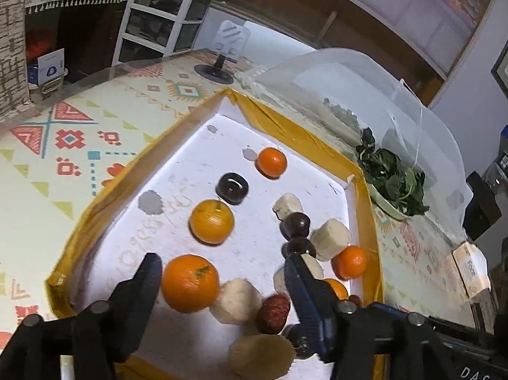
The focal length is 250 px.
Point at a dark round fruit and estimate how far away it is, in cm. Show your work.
Position in the image: (231, 187)
Edge pixels: (220, 178), (245, 197)
Size in pixels = sqrt((245 - 220)**2 + (197 - 178)**2) = 31 px
Physical size ~ 2.8 cm
Depth = focal length * physical size / size in pixels = 250 * 2.8 / 31 = 22.6 cm
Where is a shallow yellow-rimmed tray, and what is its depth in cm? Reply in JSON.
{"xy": [179, 357], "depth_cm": 12.6}
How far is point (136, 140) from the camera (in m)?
0.24
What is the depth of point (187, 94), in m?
0.35
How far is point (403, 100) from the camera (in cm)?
46.4
